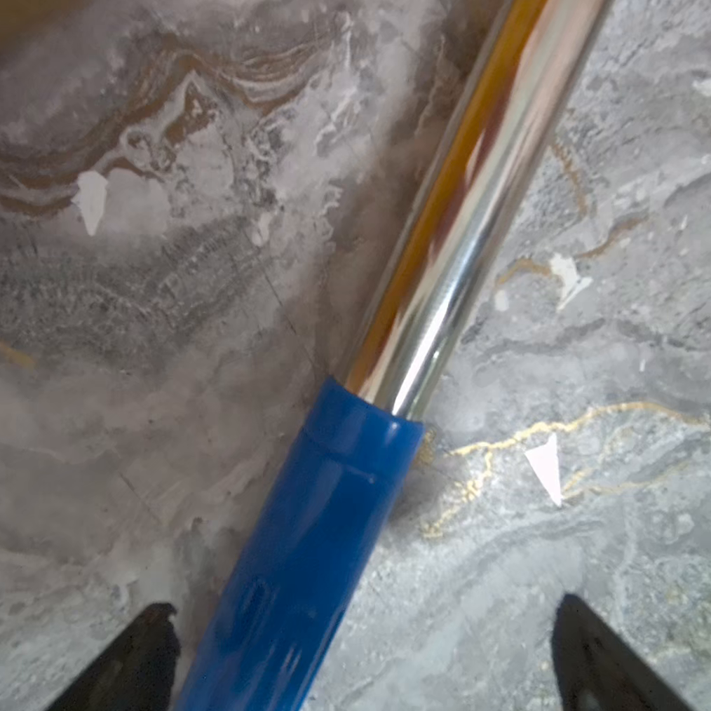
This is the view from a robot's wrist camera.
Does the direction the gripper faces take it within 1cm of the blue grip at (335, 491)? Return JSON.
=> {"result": false}
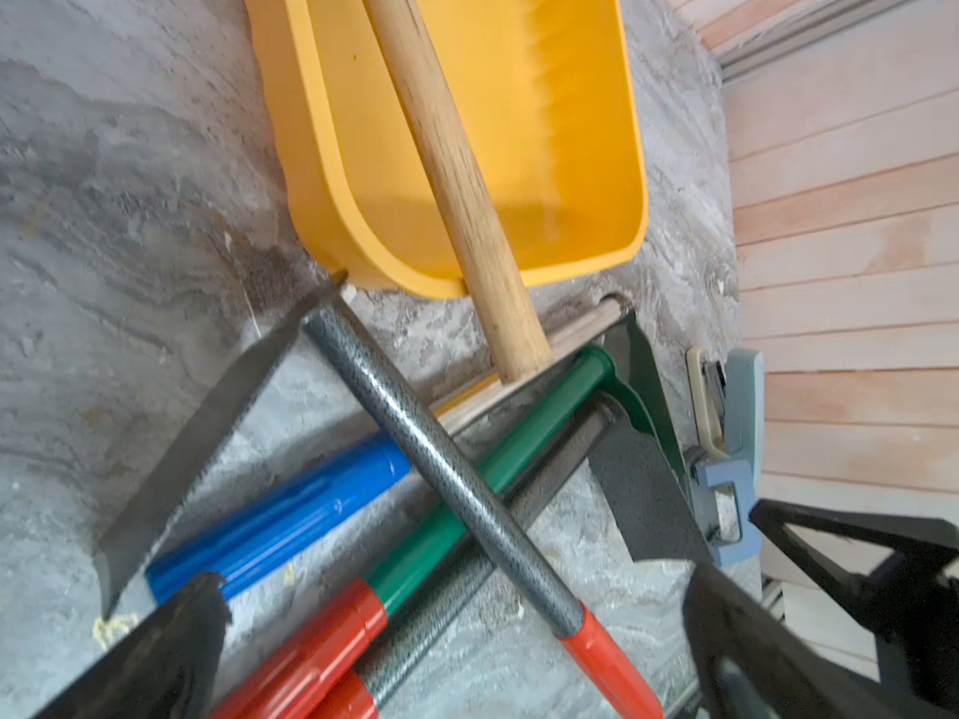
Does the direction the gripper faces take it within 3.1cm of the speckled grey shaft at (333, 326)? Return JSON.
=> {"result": false}
